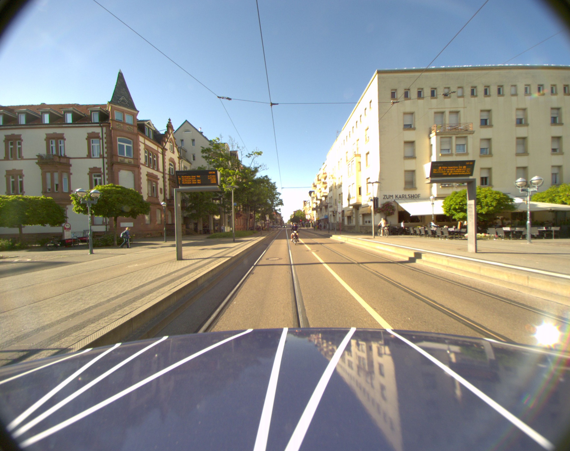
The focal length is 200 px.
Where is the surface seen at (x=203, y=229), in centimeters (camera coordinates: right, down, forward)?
(-1623, 40, 3925)

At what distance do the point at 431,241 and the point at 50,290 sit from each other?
1875cm

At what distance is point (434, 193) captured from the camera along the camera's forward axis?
22.3 metres

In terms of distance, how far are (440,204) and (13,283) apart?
29.6 m

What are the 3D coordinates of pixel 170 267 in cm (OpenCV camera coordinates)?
(-408, 141, 705)

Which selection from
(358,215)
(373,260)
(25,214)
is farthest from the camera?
(358,215)

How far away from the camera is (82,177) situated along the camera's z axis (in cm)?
2320

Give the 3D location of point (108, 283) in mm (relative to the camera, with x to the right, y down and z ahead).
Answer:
(-4742, 1483, 5360)

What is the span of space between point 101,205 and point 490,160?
38273 millimetres

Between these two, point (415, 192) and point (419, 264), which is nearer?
point (419, 264)

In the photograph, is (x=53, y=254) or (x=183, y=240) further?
(x=183, y=240)

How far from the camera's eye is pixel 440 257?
7395mm

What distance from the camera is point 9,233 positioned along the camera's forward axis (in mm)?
23356

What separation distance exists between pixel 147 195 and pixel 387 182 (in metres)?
30.1

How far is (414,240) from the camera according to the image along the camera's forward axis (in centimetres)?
1592

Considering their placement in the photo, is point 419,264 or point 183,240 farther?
point 183,240

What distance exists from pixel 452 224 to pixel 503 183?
7.43 metres

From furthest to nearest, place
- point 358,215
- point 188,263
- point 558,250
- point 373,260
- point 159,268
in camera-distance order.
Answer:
point 358,215 > point 558,250 > point 373,260 > point 188,263 > point 159,268

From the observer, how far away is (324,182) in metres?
55.4

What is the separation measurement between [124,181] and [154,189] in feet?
17.2

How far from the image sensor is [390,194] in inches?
894

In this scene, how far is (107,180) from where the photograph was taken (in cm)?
2321

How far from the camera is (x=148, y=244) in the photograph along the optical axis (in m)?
18.0
